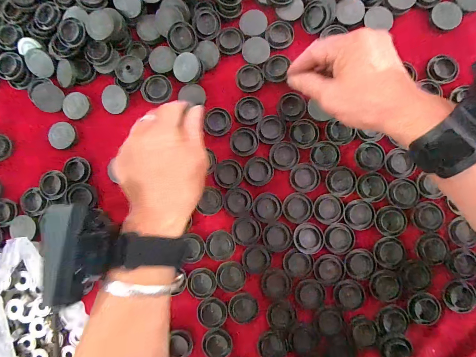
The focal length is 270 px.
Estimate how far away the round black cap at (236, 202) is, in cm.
30.6
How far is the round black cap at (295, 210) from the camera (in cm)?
29.7
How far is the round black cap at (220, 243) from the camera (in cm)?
30.0
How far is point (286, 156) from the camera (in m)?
0.301
